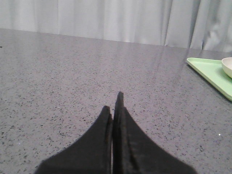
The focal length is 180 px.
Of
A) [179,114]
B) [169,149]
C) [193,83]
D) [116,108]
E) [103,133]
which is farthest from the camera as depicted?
[193,83]

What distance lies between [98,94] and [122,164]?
245mm

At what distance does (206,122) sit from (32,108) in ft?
0.846

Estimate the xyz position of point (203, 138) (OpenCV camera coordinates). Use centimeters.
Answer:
(11.5, 7.9, 23.8)

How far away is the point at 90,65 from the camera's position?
44.4cm

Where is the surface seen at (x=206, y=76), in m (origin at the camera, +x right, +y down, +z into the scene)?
(0.213, -0.006, 0.425)

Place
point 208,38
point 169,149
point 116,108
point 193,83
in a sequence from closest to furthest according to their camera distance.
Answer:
point 116,108, point 169,149, point 193,83, point 208,38

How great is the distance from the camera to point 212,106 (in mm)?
319

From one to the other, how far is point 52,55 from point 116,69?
0.187 m

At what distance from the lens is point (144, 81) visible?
0.388m

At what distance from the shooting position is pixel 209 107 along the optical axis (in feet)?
1.033

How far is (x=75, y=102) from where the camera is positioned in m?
0.285

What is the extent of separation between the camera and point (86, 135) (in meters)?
0.082

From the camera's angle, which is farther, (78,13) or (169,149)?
(78,13)

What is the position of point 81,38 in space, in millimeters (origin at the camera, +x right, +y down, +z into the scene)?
(-142, -167, 724)

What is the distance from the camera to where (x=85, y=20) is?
0.708 m

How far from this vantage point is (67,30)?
72.1cm

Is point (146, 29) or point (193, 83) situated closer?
point (193, 83)

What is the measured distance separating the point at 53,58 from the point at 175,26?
50.3cm

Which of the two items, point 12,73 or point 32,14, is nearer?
point 12,73

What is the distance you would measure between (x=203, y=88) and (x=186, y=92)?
52 millimetres

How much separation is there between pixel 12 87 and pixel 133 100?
210 millimetres

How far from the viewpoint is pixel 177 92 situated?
0.353 meters
